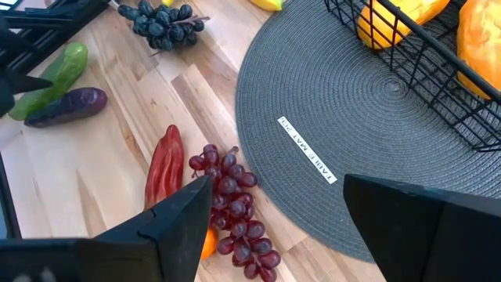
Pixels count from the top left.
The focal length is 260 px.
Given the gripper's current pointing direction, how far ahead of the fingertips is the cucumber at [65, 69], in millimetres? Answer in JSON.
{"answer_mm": 316}

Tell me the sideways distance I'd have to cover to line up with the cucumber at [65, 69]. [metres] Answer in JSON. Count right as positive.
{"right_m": -0.313}

